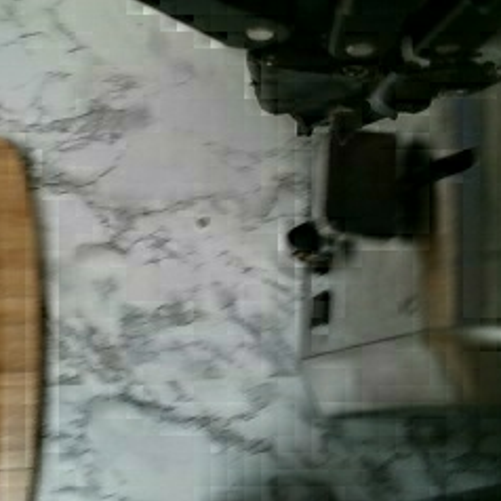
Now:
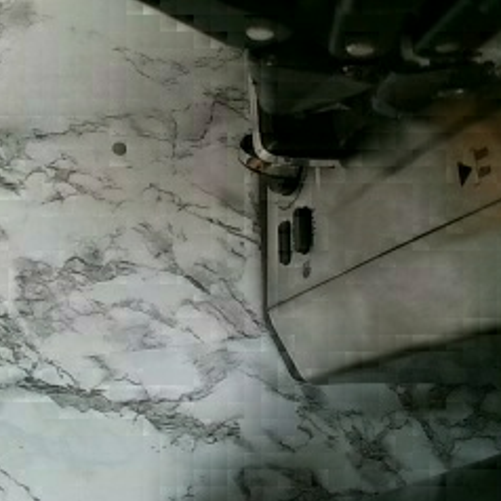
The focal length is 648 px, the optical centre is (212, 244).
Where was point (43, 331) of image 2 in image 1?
[137, 360]
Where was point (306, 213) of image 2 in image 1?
[326, 298]
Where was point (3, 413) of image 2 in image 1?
[105, 418]
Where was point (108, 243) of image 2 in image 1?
[188, 296]
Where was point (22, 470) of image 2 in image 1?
[116, 458]
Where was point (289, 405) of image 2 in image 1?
[316, 431]
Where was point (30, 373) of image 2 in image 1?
[126, 390]
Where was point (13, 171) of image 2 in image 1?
[124, 239]
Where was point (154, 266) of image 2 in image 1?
[221, 315]
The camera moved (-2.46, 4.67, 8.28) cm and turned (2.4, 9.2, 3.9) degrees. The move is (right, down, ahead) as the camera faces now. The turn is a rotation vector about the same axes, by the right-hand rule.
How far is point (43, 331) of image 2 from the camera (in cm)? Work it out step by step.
In image 1: (137, 360)
Lens distortion: small
Without the rotation = (137, 360) rotated by (-2.4, -9.2, -3.9) degrees = (37, 401)
Disparity in y = 401 - 331 = 70 px
Pixels from centre = 401 - 244 = 157 px
Depth = (focal length · move down - pixels from centre · move ahead) / disparity = (648 · 4.67 - 157 · 8.28) / 70 = (3026.16 - 1299.96) / 70 = 1726.2 / 70 = 24.7 cm
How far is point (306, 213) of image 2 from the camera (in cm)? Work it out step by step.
In image 1: (326, 298)
Lens distortion: small
Without the rotation = (326, 298) rotated by (-2.4, -9.2, -3.9) degrees = (225, 320)
Disparity in y = 320 - 213 = 107 px
Pixels from centre = 320 - 244 = 76 px
Depth = (focal length · move down - pixels from centre · move ahead) / disparity = (648 · 4.67 - 76 · 8.28) / 107 = (3026.16 - 629.28) / 107 = 2396.88 / 107 = 22.4 cm
